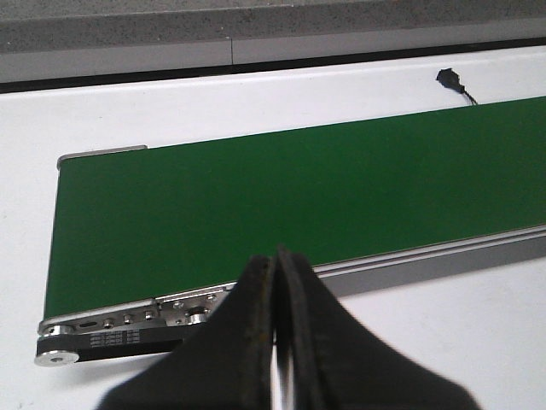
Need the closer of the surface at (528, 15) and the surface at (60, 366) to the camera.
A) the surface at (60, 366)
B) the surface at (528, 15)
-> A
Depth reading at the surface at (403, 235)?
A) 487 millimetres
B) 346 millimetres
C) 685 millimetres
-> B
How far does the camera sit from the surface at (101, 161)?
A) 381 millimetres
B) 177 millimetres
C) 82 millimetres
D) 824 millimetres
-> A
Depth estimate for the surface at (183, 89), please.
A) 1816 millimetres
B) 996 millimetres
C) 546 millimetres
D) 3313 millimetres
-> C
Is it the surface at (248, 31) or the surface at (499, 110) that's farther from the camera?
A) the surface at (499, 110)
B) the surface at (248, 31)
-> B
need distance the surface at (528, 15) to the surface at (183, 89)
A) 344 millimetres
B) 485 millimetres
-> B
Compute the norm of the vector from the surface at (60, 366) to the surface at (248, 31).
A) 408 millimetres
B) 710 millimetres
C) 1235 millimetres
D) 235 millimetres
-> A
